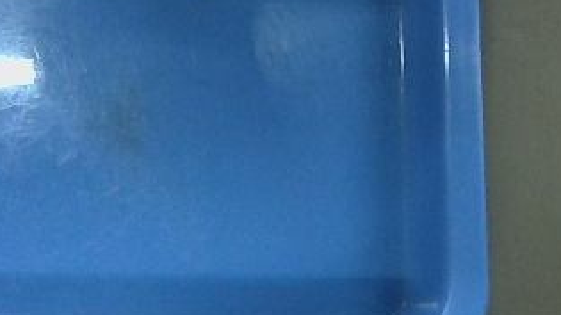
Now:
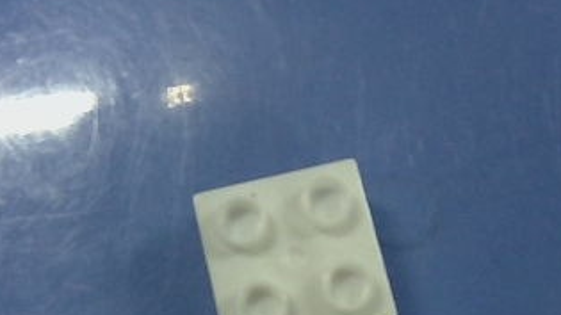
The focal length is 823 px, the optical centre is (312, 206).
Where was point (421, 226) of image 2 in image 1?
out of view
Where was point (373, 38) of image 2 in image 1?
out of view
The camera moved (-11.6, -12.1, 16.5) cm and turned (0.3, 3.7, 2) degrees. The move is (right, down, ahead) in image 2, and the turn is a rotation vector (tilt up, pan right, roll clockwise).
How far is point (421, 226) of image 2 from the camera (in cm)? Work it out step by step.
Match in image 1: out of view, so can't triangulate
Estimated depth: about 17.3 cm
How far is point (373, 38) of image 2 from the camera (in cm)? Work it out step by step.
Match in image 1: out of view, so can't triangulate
Estimated depth: about 18.3 cm
